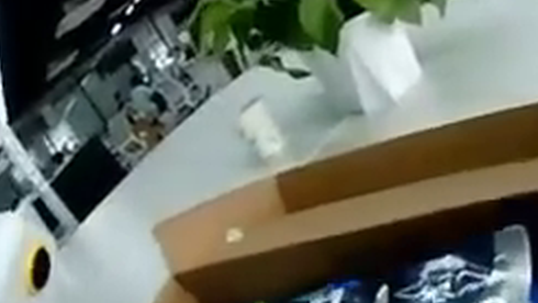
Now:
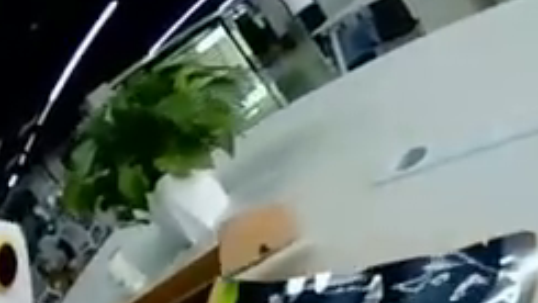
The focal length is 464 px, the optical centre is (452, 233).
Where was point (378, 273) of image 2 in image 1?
moved
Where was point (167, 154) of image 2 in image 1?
out of view
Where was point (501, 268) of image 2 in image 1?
moved
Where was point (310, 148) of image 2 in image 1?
out of view
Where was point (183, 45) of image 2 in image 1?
out of view
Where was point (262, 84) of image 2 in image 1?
out of view
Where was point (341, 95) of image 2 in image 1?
out of view
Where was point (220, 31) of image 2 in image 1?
out of view
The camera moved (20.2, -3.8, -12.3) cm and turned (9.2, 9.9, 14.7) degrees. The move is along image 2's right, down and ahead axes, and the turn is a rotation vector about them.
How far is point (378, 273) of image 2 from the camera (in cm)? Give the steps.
Match in image 1: it moved, so can't triangulate
Depth: about 16.5 cm
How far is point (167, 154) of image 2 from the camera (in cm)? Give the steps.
Match in image 1: out of view, so can't triangulate
Depth: about 59.4 cm
